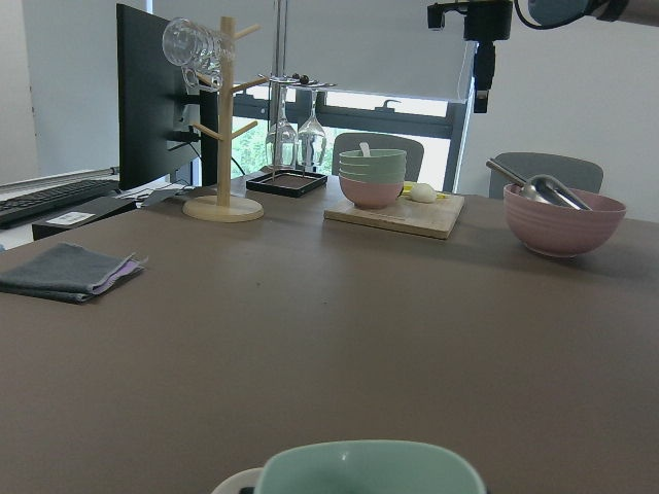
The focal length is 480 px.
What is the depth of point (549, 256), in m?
0.812
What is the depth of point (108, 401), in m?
0.371
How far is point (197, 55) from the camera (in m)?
0.747
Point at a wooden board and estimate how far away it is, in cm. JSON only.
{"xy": [408, 216], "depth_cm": 92.3}
